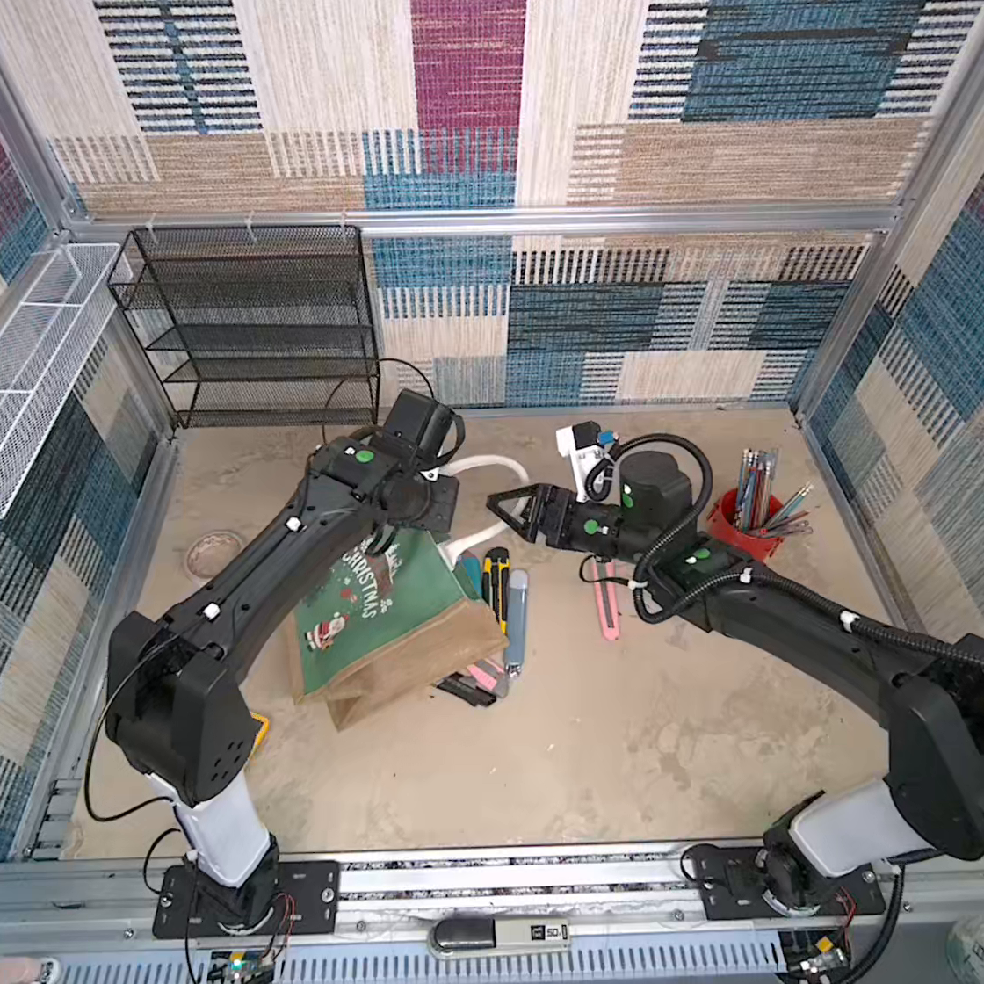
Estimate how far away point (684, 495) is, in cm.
64.0
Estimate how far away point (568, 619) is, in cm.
97.0
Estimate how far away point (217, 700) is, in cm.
44.0
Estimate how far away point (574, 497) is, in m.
0.73
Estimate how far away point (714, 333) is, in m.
1.16
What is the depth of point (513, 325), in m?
1.14
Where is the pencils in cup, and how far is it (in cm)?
(756, 469), 94.8 cm
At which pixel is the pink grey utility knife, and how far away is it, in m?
(498, 682), 0.899 m
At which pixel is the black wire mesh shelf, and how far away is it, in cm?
(227, 324), 112.5 cm
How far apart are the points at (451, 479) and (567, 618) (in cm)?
33.5
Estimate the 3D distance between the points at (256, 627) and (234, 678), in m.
0.04
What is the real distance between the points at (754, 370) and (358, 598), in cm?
83.3
